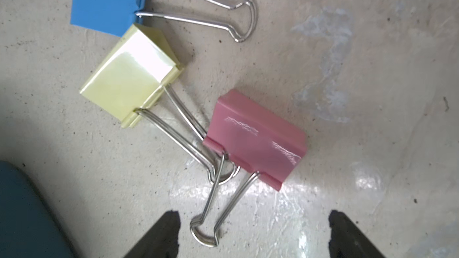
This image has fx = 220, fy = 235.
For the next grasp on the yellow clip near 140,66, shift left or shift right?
left
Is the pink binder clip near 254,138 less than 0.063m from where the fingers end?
yes
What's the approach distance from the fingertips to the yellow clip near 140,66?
around 55mm
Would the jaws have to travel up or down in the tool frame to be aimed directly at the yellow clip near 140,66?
up
